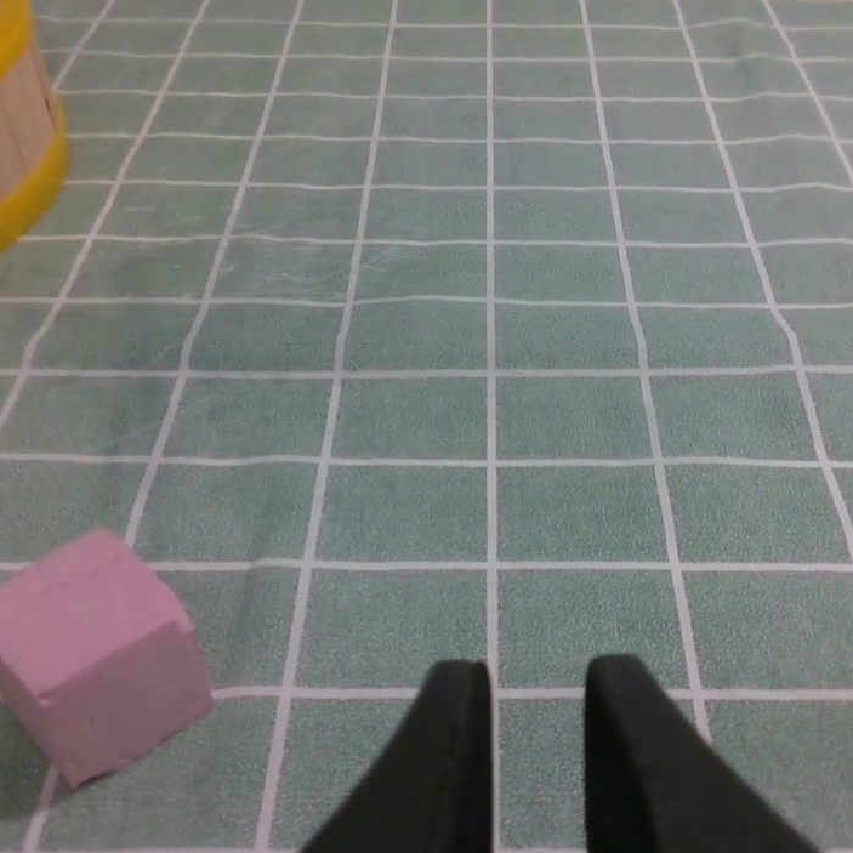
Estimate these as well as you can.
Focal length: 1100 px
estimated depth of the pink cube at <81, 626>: 20 cm
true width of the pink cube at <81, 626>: 4 cm
